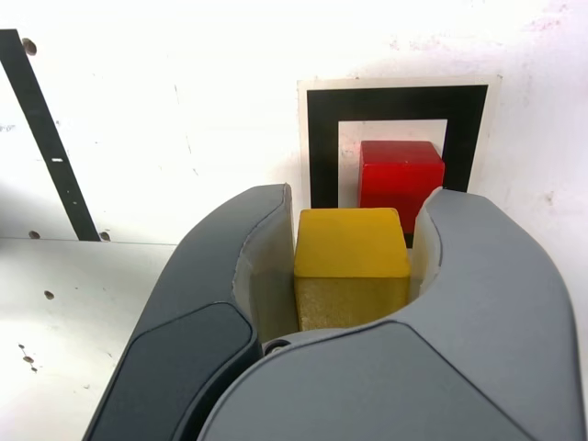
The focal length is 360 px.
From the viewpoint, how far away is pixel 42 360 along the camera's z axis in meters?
0.381

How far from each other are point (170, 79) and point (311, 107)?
8.6cm

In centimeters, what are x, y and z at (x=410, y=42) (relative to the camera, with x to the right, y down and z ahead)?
(6.2, -9.3, 18.6)

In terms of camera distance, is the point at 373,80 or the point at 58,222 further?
the point at 58,222

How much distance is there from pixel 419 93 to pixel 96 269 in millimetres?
280

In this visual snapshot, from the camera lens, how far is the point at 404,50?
18.8cm

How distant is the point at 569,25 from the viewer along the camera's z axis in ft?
0.567

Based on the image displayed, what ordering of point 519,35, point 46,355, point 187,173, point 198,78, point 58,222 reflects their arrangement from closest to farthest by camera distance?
point 519,35
point 198,78
point 187,173
point 58,222
point 46,355

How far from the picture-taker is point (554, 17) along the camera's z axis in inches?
6.77

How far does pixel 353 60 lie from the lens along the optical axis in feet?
0.635

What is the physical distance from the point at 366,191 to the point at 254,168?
0.262 feet

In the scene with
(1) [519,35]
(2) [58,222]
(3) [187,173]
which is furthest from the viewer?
(2) [58,222]

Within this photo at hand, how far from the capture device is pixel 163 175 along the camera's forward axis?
0.807 ft

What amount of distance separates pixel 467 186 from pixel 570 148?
56 mm

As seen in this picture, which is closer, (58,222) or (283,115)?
(283,115)

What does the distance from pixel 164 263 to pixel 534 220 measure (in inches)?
10.39

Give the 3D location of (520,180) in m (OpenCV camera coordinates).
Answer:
(0.137, -0.024, 0.213)

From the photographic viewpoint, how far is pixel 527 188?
21.5 centimetres

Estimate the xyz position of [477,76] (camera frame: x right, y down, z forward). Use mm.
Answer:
(99, -77, 189)

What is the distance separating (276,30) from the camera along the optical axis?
19.2 centimetres

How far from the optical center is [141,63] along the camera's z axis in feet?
0.691

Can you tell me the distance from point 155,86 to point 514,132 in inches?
8.31
